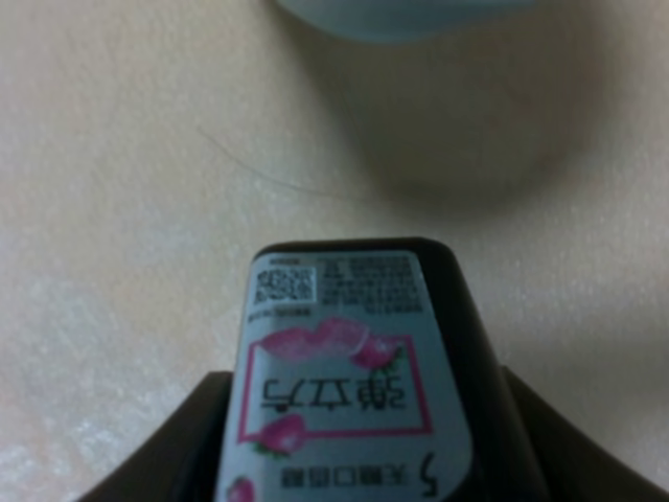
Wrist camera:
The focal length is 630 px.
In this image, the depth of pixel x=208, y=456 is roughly 0.092 meters.
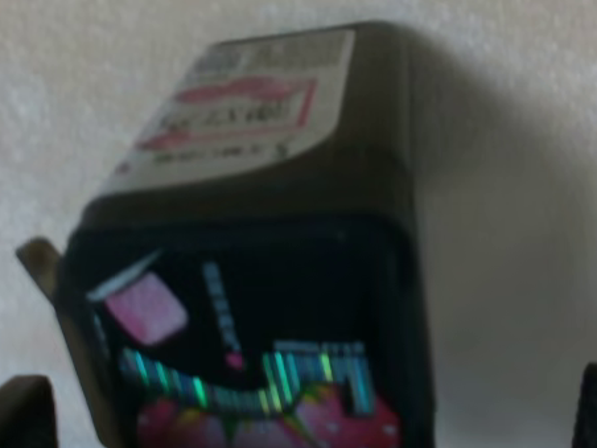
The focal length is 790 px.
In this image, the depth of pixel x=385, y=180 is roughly 0.091 meters.
